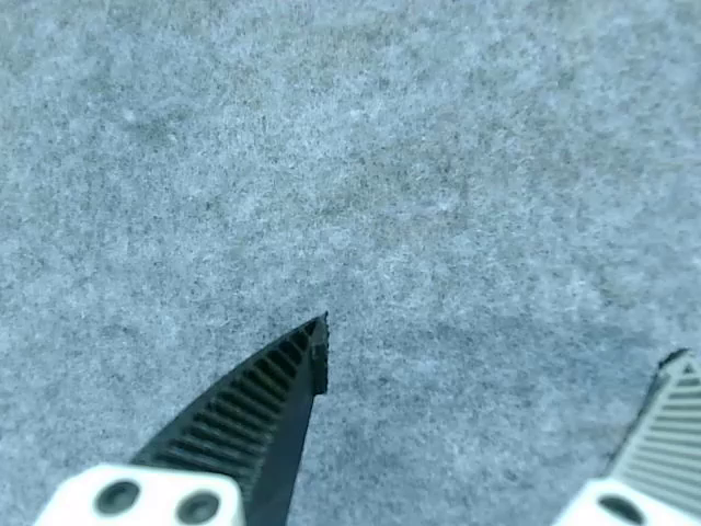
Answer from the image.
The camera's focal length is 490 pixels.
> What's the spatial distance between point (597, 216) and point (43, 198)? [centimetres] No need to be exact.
17 cm
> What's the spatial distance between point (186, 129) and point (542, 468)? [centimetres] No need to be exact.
14 cm
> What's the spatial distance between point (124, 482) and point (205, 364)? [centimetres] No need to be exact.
8 cm
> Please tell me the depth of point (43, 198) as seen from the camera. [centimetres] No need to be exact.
17 cm
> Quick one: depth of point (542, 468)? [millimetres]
122 mm
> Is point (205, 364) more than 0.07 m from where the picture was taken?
Yes
